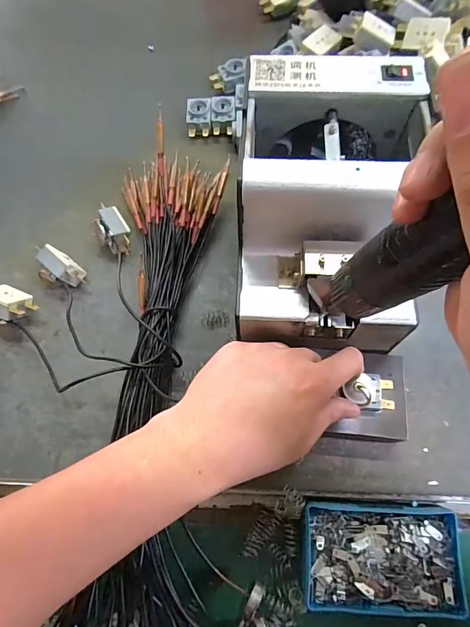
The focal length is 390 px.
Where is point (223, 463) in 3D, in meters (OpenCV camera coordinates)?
(-0.006, 0.084, 0.215)

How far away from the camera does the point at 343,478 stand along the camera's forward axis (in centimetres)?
30.4

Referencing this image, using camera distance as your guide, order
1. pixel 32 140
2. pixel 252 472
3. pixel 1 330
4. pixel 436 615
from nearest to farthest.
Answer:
pixel 252 472, pixel 436 615, pixel 1 330, pixel 32 140

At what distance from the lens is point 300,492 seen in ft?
0.985

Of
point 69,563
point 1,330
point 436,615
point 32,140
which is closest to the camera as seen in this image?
point 69,563

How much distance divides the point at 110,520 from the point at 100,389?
0.153m

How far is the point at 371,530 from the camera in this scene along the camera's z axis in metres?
0.302

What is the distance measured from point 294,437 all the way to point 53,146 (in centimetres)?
40.7

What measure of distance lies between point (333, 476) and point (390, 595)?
88 millimetres

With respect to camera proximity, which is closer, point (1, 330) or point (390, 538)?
point (390, 538)

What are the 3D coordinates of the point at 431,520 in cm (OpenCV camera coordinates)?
(15.2, 16.1, 29.9)

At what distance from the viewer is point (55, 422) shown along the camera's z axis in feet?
1.063

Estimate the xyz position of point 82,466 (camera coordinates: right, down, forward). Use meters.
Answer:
(-0.084, 0.084, 0.212)

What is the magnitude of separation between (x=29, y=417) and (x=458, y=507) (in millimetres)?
365

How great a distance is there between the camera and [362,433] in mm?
291

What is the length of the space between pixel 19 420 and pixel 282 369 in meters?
0.233

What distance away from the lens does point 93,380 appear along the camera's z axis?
13.12 inches

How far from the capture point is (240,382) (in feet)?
0.775

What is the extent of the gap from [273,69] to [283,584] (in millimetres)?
381

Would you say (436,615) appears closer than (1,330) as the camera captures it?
Yes

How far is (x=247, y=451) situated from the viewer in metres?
0.221

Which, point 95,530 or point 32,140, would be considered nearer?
point 95,530

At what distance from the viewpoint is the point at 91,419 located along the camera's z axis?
324mm
